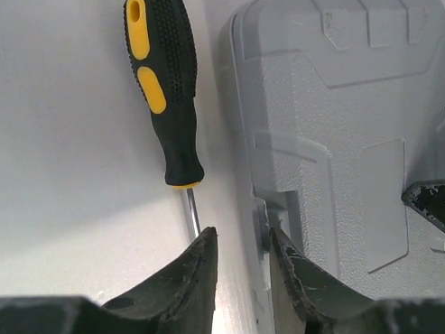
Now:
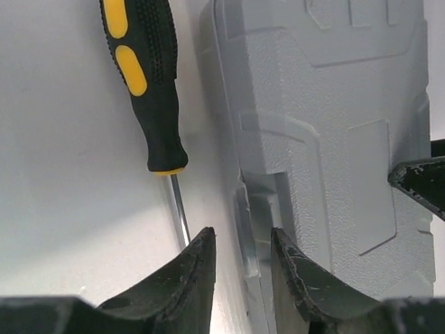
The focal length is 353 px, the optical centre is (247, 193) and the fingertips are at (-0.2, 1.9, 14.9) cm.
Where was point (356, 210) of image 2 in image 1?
[366, 229]
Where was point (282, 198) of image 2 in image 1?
[291, 215]
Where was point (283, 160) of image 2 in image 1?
[294, 179]
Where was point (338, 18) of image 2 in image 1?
[355, 39]
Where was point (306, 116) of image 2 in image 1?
[319, 137]
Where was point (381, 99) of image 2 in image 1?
[397, 119]
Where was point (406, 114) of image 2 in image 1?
[424, 133]
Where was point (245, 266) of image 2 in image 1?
[263, 280]
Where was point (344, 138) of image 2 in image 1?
[357, 158]
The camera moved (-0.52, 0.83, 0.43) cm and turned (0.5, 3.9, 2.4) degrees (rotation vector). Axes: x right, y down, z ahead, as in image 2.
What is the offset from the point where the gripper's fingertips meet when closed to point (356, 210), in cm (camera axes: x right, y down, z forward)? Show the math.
Same point in image 1: (366, 229)
Lens distortion: small
Without the rotation = (366, 229) rotated by (-0.5, -3.9, -2.4) degrees = (341, 227)
Shift in y = 227 − 210 = 17 px
Pixels from centre = 227 − 193 = 34 px
Depth = (focal length × move down − pixels from centre × move ahead) ÷ shift = (353 × 0.83 − 34 × 0.43) ÷ 17 = (292.99 − 14.62) ÷ 17 = 278.37 ÷ 17 = 16.4 cm
Right of the camera = (x − centre x) × depth ÷ focal length = (356 − 247) × 16.4 ÷ 353 = 5.1 cm
Down from the camera = (y − centre y) × depth ÷ focal length = (210 − 193) × 16.4 ÷ 353 = 0.8 cm
From the fingertips = (right, down, depth) − fingertips = (5.1, 0.8, 16.4) − (-0.2, 1.9, 14.9) = (5.3, -1.1, 1.5) cm
Between the fingers? no
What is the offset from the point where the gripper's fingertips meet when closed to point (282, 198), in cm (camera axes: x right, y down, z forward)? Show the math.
Same point in image 1: (291, 215)
Lens distortion: small
Without the rotation = (291, 215) rotated by (-0.5, -3.9, -2.4) degrees = (268, 217)
Shift in y = 217 − 198 = 19 px
Pixels from centre = 217 − 193 = 24 px
Depth = (focal length × move down − pixels from centre × move ahead) ÷ shift = (353 × 0.83 − 24 × 0.43) ÷ 19 = (292.99 − 10.32) ÷ 19 = 282.67 ÷ 19 = 14.9 cm
Right of the camera = (x − centre x) × depth ÷ focal length = (282 − 247) × 14.9 ÷ 353 = 1.5 cm
Down from the camera = (y − centre y) × depth ÷ focal length = (198 − 193) × 14.9 ÷ 353 = 0.2 cm
From the fingertips = (right, down, depth) − fingertips = (1.5, 0.2, 14.9) − (-0.2, 1.9, 14.9) = (1.7, -1.7, 0.0) cm
Between the fingers? maybe
